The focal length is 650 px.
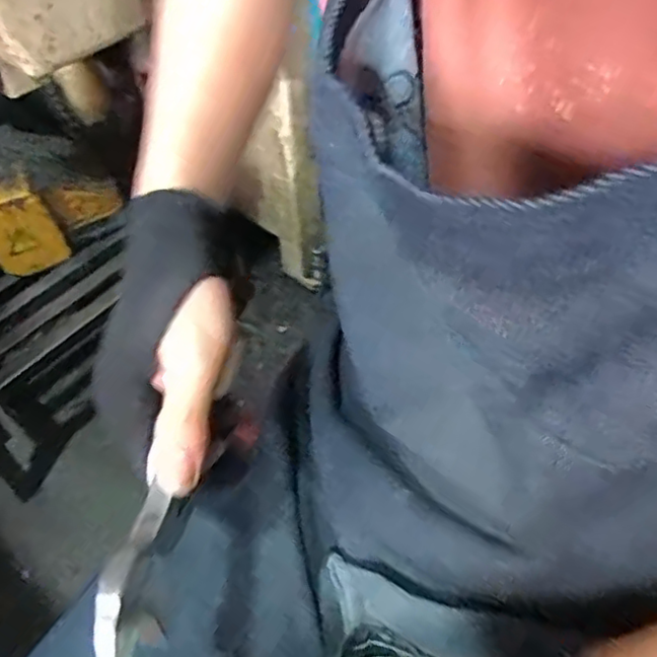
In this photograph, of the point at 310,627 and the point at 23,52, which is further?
the point at 23,52

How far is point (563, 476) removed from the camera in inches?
9.11

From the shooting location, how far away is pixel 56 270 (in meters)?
1.048

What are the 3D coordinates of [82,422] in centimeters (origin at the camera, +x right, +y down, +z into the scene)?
(-44.6, 16.8, 116.8)

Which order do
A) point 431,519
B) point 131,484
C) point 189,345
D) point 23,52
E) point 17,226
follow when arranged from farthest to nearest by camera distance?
point 131,484, point 17,226, point 23,52, point 431,519, point 189,345

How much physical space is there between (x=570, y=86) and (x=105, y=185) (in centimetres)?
95.7

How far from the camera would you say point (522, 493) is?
0.254 m

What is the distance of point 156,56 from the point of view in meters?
0.364

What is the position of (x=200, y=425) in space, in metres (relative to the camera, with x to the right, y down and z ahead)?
(-0.056, 0.042, 0.283)

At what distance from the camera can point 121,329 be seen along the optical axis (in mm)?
1213

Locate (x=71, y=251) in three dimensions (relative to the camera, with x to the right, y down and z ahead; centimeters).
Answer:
(-42.9, -12.8, 105.6)

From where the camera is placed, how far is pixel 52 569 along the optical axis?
105.5cm

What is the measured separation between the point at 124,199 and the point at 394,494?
0.874 metres

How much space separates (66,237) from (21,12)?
0.465m

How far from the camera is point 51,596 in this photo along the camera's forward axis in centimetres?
104.0

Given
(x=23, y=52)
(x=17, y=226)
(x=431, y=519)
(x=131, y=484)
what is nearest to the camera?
(x=431, y=519)

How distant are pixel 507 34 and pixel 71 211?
96.1 cm

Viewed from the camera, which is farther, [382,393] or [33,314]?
[33,314]

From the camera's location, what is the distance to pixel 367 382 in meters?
0.336

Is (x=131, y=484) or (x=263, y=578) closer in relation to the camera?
(x=263, y=578)

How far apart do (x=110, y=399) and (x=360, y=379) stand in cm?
96.2

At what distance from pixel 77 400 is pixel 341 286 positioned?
964 mm

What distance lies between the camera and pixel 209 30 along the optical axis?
34.7cm
